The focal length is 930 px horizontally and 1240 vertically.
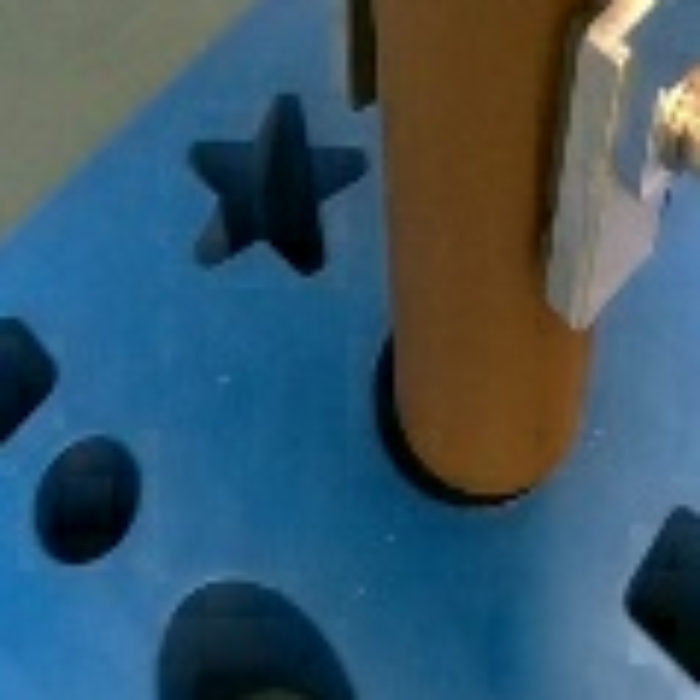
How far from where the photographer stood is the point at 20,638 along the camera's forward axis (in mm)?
184

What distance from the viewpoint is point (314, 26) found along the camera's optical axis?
9.92 inches

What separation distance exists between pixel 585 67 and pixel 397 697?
9.6 cm

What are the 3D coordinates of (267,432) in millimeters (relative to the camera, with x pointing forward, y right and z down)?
(199, -17, 13)

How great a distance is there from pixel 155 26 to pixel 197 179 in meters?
0.118

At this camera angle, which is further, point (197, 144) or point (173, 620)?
point (197, 144)

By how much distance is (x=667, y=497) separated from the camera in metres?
0.183

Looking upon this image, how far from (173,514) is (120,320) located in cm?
4.1

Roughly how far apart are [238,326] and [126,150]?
53 millimetres

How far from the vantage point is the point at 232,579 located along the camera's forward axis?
0.607ft

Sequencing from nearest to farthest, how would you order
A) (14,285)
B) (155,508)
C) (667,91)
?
1. (667,91)
2. (155,508)
3. (14,285)

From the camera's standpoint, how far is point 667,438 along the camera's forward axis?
18.9cm

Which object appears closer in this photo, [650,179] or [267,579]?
[650,179]

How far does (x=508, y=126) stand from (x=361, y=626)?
0.262 ft

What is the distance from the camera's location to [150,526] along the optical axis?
0.628ft

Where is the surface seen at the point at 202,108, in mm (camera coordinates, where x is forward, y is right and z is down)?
(242, -38, -47)

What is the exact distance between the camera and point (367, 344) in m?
0.206

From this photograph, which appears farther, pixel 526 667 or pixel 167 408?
pixel 167 408

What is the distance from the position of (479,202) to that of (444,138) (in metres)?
0.011

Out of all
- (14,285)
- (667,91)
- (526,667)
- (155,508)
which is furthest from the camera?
(14,285)

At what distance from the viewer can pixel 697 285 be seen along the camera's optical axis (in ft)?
0.673

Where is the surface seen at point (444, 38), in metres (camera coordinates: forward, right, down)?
(0.131, 0.014, -0.033)

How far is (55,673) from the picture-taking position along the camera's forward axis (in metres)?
0.180
